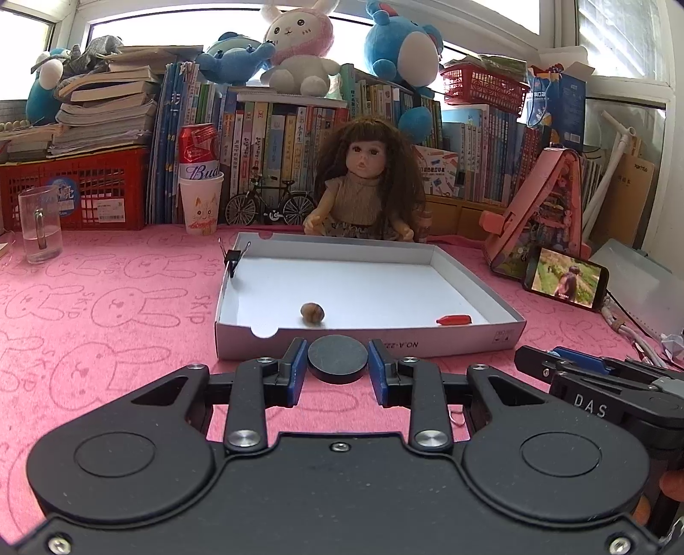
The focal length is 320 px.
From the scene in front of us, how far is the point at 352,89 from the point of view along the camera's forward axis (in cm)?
56.2

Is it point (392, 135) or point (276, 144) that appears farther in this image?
point (276, 144)

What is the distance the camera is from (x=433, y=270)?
48.2 cm

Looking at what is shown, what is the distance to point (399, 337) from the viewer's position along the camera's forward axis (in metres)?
0.260

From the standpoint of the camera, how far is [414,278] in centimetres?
44.3

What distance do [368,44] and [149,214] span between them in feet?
1.856

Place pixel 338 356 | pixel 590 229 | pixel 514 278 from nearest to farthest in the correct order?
pixel 338 356 → pixel 514 278 → pixel 590 229

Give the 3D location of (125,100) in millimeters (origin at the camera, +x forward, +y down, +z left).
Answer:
(396, -287, 366)

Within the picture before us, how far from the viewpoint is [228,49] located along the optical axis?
19.53 inches

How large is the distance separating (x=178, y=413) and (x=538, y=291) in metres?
0.542

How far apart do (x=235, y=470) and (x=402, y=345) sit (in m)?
0.228

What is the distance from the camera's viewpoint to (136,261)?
374 millimetres

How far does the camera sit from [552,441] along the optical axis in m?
0.050

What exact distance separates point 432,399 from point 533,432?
2.9cm

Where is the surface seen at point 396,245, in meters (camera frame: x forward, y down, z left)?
(0.482, -0.036, -0.087)

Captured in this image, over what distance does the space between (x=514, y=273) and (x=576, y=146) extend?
1.635 ft

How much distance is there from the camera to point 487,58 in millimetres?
495

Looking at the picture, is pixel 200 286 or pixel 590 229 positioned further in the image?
pixel 590 229

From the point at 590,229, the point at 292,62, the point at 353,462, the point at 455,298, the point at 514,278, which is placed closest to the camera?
the point at 353,462

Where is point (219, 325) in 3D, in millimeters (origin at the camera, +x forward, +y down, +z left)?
(223, 42, 90)

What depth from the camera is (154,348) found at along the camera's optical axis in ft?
0.762

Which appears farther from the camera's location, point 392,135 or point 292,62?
point 292,62

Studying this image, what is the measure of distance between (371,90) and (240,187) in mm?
334
